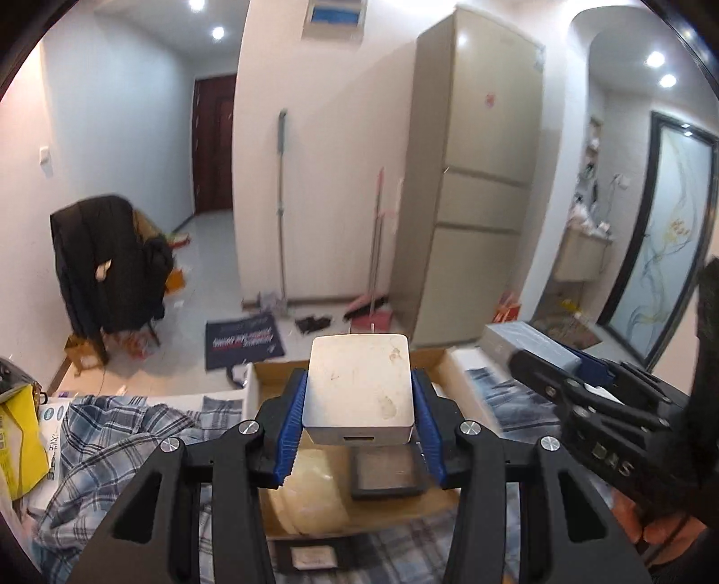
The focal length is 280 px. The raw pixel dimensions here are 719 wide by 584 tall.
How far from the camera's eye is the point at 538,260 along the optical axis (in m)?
1.44

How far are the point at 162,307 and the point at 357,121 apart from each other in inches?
55.79

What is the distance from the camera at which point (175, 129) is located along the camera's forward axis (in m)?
2.36

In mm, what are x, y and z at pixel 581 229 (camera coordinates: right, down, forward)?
(1468, -486, 1338)

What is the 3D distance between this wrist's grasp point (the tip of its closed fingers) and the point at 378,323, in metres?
1.47

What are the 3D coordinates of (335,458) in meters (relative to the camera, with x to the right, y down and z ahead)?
(-0.024, 0.152, 0.240)

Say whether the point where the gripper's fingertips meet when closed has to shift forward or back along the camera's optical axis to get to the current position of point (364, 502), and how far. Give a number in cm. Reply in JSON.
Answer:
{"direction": "forward", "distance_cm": 7.2}

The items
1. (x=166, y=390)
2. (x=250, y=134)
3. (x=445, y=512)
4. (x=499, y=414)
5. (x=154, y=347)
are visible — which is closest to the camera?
(x=445, y=512)

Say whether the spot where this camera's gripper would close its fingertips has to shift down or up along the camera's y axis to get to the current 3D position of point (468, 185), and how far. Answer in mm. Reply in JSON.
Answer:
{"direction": "up", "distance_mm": 541}

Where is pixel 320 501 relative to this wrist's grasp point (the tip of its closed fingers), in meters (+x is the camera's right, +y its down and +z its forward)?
(-0.026, 0.099, 0.020)

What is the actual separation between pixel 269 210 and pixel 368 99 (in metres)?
0.81

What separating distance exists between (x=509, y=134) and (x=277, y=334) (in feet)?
5.14

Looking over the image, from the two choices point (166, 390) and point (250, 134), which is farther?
point (250, 134)

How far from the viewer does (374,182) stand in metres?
1.42

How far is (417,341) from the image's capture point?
1483mm

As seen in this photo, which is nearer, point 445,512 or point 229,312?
point 445,512

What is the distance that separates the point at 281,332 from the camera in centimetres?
152.5

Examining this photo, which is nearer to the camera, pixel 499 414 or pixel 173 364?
pixel 499 414

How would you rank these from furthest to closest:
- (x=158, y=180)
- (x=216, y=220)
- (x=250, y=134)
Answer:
(x=216, y=220) > (x=158, y=180) > (x=250, y=134)

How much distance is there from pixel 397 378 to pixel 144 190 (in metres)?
3.10

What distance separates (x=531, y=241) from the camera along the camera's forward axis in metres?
1.41

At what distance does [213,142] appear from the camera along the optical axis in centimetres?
302.2

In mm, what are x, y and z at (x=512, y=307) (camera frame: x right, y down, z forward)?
(929, 25, 1497)

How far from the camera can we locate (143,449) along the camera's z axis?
7.04 inches

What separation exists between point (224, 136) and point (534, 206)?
3.81 metres

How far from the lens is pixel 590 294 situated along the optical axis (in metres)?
1.93
